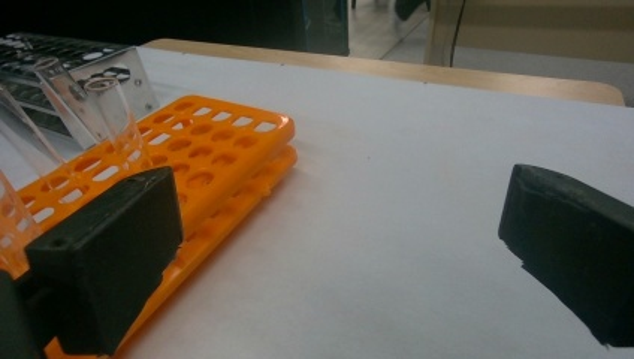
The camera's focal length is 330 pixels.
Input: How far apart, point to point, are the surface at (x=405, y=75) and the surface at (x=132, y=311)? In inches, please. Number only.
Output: 18
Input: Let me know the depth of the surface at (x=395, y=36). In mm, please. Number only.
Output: 2585
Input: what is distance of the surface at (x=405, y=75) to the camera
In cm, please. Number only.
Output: 45
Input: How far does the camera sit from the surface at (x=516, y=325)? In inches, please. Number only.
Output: 6
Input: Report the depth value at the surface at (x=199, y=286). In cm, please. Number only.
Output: 20
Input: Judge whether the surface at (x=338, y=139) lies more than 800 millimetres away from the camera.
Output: Nope
